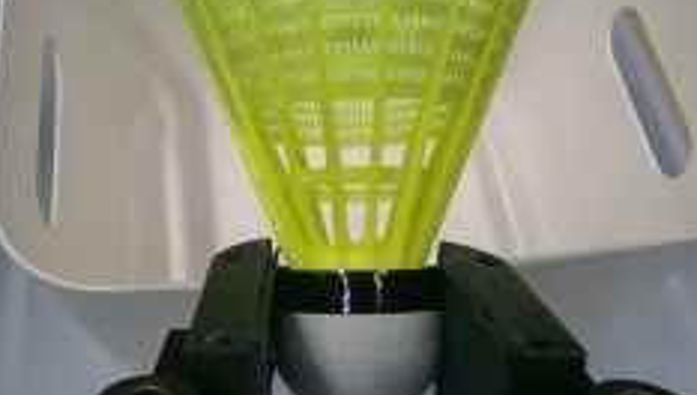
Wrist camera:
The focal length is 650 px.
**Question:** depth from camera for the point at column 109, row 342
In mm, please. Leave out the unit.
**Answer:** 227

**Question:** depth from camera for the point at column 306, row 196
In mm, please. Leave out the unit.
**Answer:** 94

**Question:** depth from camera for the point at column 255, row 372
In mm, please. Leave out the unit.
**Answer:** 72

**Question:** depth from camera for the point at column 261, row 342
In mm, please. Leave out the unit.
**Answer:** 75

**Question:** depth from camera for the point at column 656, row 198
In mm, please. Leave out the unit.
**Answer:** 291

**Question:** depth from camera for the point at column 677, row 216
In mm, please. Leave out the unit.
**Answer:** 279

